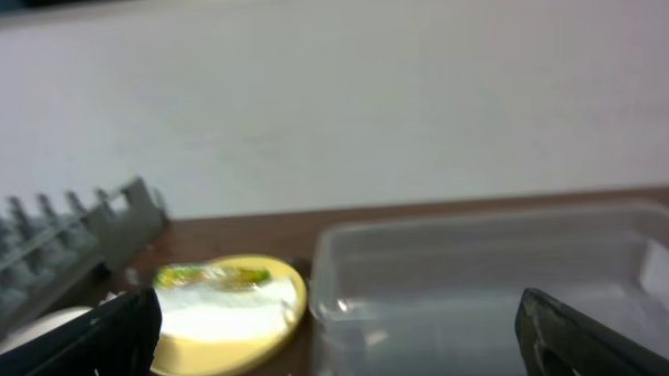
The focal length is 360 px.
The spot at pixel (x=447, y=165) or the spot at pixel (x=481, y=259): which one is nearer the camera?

The spot at pixel (x=481, y=259).

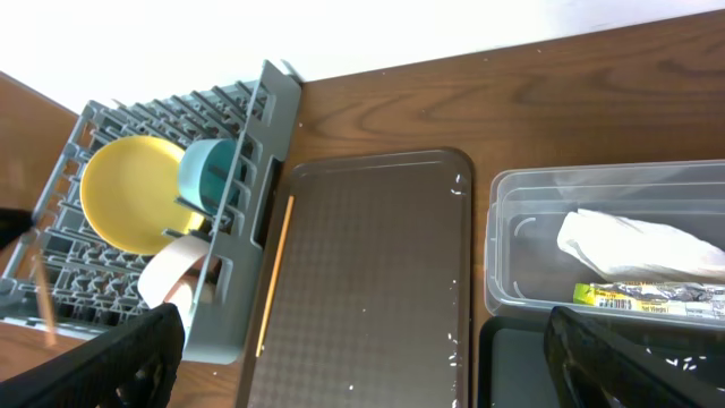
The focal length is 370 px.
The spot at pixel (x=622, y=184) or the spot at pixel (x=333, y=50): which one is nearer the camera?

The spot at pixel (x=622, y=184).

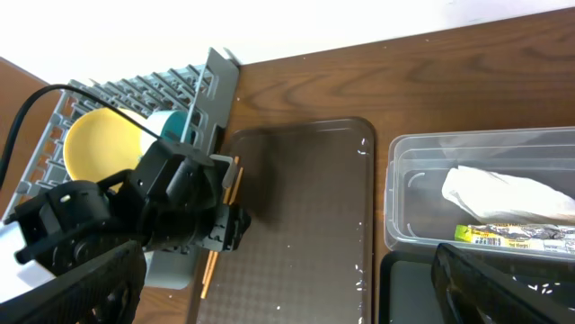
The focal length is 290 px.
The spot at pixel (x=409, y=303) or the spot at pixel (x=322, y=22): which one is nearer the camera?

The spot at pixel (x=409, y=303).

